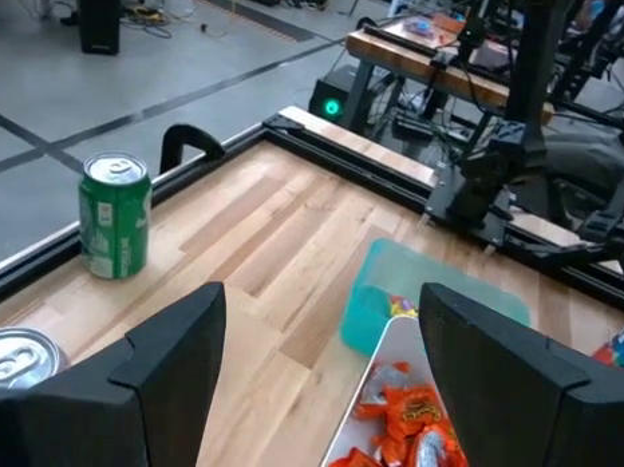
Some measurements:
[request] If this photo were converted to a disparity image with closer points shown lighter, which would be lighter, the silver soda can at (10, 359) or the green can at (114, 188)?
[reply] the silver soda can
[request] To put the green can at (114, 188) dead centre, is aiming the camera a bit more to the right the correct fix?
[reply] no
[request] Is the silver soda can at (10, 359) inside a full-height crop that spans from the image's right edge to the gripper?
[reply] no
